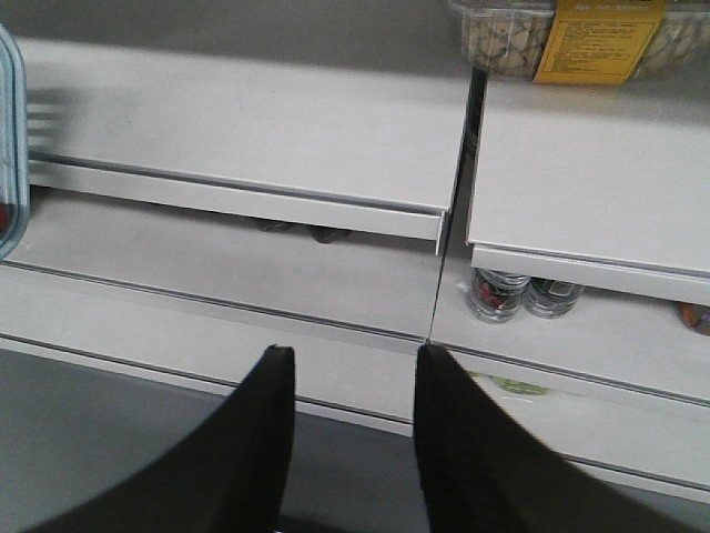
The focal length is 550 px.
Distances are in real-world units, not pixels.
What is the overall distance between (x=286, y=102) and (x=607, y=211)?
0.923 ft

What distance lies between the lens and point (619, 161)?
436 millimetres

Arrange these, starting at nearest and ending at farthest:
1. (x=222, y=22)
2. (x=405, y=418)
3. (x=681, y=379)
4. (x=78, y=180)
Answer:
(x=78, y=180)
(x=222, y=22)
(x=681, y=379)
(x=405, y=418)

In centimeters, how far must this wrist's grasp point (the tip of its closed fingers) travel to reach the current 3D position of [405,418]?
91.6

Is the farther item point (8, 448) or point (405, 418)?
point (8, 448)

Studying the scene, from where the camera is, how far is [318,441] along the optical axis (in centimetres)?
117.7

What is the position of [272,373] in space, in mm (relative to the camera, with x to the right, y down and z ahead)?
(-16, 23, 101)

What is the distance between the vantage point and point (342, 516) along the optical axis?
1.116m

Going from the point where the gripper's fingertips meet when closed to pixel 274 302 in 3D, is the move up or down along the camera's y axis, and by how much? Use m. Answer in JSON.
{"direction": "down", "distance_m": 0.045}

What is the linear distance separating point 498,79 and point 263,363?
43.9 cm

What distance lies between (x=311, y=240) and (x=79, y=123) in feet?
1.096

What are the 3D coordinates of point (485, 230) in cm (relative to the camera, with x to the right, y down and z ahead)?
(9.6, -1.2, 41.4)

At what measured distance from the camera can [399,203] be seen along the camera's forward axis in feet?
1.421

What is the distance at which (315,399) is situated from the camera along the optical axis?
1002 millimetres

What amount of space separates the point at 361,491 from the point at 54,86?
93.9cm

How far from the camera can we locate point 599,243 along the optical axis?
401 mm

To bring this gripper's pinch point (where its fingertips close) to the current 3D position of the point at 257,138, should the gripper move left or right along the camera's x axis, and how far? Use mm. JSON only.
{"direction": "left", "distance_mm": 86}

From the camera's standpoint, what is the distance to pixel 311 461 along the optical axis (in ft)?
3.818

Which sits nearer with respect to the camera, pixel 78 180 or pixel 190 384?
pixel 78 180

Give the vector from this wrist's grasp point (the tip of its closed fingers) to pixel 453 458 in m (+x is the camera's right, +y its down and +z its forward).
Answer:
(0.016, 0.005, -0.030)

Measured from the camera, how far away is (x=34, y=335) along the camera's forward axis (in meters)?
1.072

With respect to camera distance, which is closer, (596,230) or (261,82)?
(596,230)

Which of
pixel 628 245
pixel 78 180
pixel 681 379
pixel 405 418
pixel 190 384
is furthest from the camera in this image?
pixel 190 384

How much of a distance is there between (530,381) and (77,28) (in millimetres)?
638

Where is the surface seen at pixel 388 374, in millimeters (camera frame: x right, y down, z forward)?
(51, 211, 901)

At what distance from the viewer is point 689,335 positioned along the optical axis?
0.665 m

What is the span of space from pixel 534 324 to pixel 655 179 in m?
0.297
